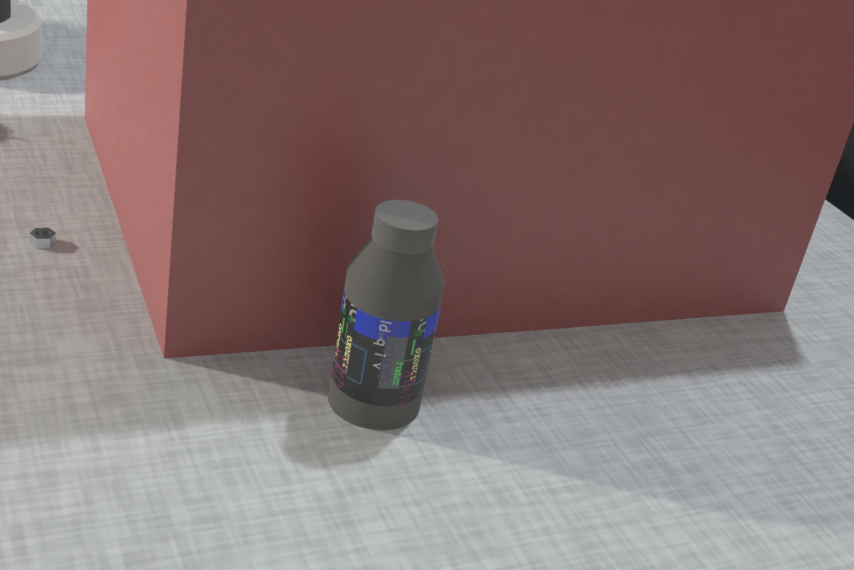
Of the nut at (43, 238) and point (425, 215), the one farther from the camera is the nut at (43, 238).
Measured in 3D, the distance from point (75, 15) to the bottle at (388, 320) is 23.5 inches.
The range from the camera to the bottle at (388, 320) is 22.2 inches.
